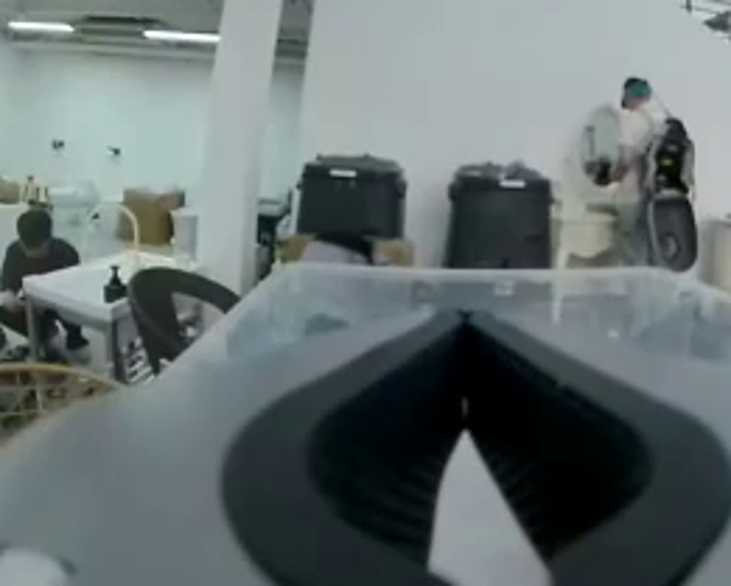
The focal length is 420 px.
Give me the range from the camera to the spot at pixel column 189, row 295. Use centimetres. The spot at pixel column 189, row 295 sits about 154.7 cm away.
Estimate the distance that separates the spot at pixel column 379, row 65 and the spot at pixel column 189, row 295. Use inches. They're about 78.0 in apart.
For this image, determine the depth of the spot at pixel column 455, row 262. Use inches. Somewhere near 93.4 in.
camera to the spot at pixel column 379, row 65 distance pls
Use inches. Around 102.0 in.
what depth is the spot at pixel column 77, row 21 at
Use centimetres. I'd estimate 428.4 cm.
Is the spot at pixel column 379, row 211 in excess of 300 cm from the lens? no
